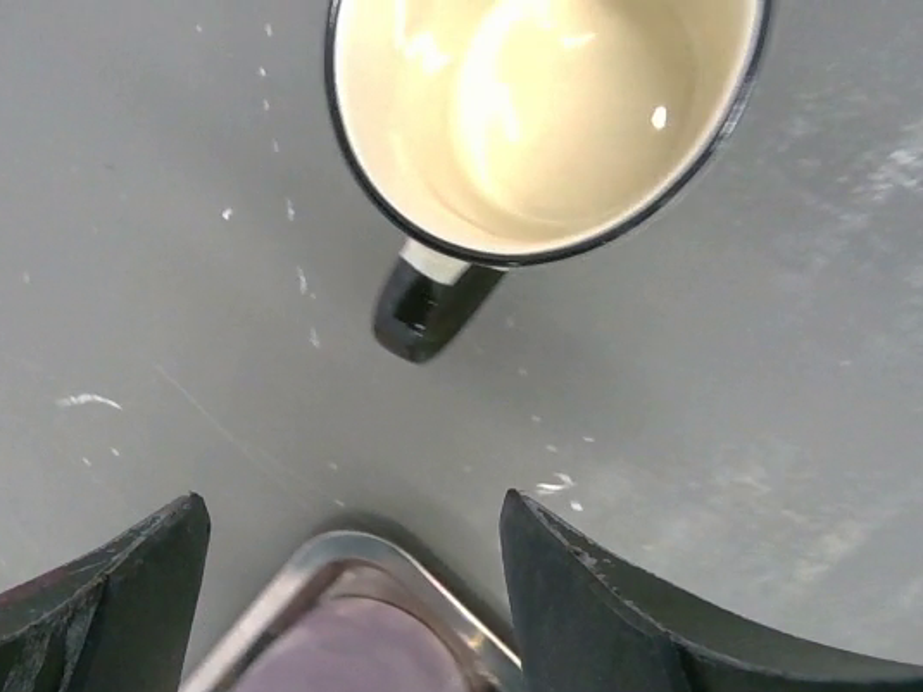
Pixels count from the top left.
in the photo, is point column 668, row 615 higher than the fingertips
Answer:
No.
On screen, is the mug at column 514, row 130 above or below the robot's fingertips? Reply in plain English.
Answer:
In the image, the mug at column 514, row 130 is above the robot's fingertips.
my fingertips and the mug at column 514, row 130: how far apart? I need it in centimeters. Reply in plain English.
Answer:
Looks like 14.3 cm.
